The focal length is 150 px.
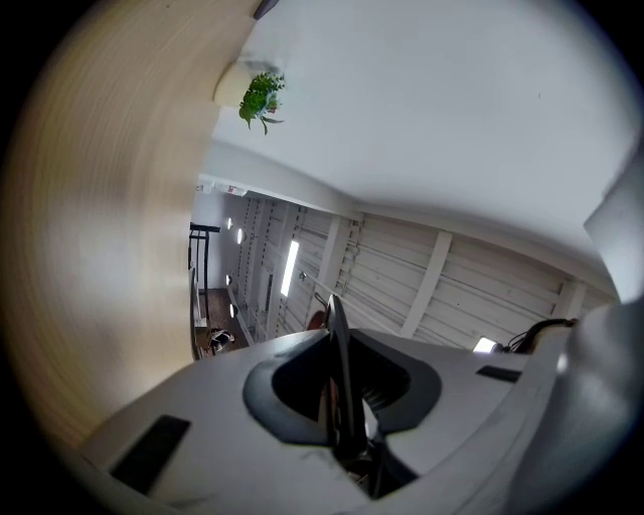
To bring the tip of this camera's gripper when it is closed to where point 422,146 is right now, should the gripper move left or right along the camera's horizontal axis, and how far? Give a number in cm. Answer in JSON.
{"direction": "right", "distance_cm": 35.8}

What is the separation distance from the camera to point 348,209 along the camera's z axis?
2.18 metres

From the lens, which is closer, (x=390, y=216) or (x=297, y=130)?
(x=297, y=130)

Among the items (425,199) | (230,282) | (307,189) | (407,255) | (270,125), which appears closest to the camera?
(270,125)

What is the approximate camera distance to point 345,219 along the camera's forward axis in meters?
2.55

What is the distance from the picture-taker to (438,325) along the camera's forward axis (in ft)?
5.47

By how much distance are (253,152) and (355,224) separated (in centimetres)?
197.1

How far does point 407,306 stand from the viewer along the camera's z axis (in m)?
2.00

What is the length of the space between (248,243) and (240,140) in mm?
5586

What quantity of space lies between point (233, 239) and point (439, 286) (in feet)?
22.38

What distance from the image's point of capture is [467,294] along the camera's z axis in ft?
4.81

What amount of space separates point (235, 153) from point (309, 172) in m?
0.67

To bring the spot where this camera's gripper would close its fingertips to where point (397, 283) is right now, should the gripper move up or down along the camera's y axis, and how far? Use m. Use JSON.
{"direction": "down", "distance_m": 0.401}

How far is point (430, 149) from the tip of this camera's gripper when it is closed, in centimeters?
74.2

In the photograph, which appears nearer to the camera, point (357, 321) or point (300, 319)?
point (357, 321)

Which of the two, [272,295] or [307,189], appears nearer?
[307,189]

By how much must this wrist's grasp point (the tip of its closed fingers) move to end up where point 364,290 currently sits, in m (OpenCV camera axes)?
(0.495, 0.586, 2.378)

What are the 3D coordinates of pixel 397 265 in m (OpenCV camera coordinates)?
(0.923, 0.186, 2.126)

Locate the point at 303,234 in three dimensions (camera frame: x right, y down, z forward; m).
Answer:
(-0.791, -0.443, 3.734)

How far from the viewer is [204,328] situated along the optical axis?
887mm

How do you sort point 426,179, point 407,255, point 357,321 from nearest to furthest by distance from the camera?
point 426,179
point 407,255
point 357,321

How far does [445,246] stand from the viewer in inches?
57.44

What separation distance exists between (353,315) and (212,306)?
554.9 cm

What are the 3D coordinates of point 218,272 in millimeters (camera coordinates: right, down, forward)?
(-4832, 822, 5380)

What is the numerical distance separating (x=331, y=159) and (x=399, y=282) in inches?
72.89

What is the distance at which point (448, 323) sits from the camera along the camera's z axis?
1584mm

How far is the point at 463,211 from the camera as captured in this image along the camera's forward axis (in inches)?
40.37
